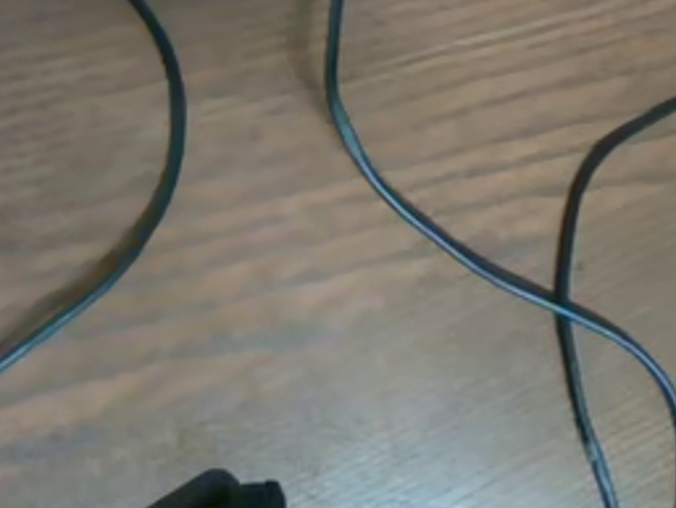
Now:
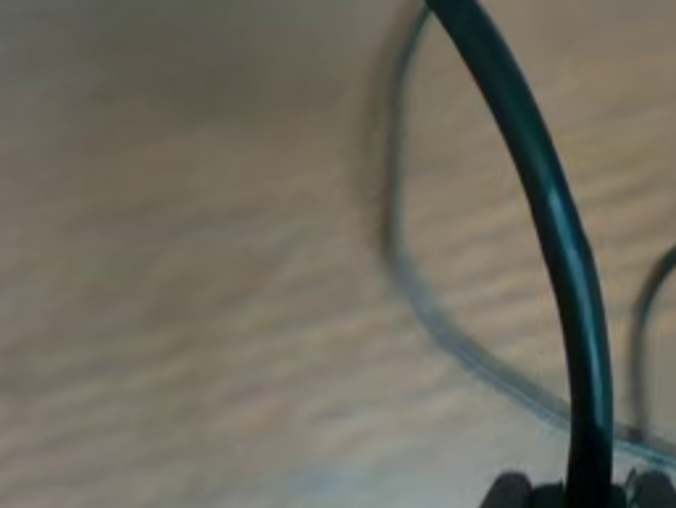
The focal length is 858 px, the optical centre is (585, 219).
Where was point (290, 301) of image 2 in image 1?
[268, 173]
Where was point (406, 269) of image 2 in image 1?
[376, 145]
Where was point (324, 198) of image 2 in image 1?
[296, 78]
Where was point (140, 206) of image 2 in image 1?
[119, 82]
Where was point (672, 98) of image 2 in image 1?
out of view
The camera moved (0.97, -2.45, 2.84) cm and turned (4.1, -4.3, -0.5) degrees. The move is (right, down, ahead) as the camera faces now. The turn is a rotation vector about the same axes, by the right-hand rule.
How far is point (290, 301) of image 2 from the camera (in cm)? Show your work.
In image 1: (268, 173)
Lens distortion: small
Without the rotation = (268, 173) rotated by (-4.1, 4.3, 0.5) degrees = (340, 232)
Parallax in y = 232 - 301 = -69 px
Pixels from centre = 232 - 219 = 13 px
Depth = (focal length · move down - pixels from centre · move ahead) / parallax = (858 · (-2.45) - 13 · 2.84) / (-69) = (-2102.1 - 36.92) / (-69) = -2139.02 / (-69) = 31.0 cm
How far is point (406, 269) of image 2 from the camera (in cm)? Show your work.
In image 1: (376, 145)
Lens distortion: small
Without the rotation = (376, 145) rotated by (-4.1, 4.3, 0.5) degrees = (444, 206)
Parallax in y = 206 - 269 = -63 px
Pixels from centre = 206 - 219 = -13 px
Depth = (focal length · move down - pixels from centre · move ahead) / parallax = (858 · (-2.45) - (-13) · 2.84) / (-63) = (-2102.1 - (-36.92)) / (-63) = -2065.18 / (-63) = 32.8 cm
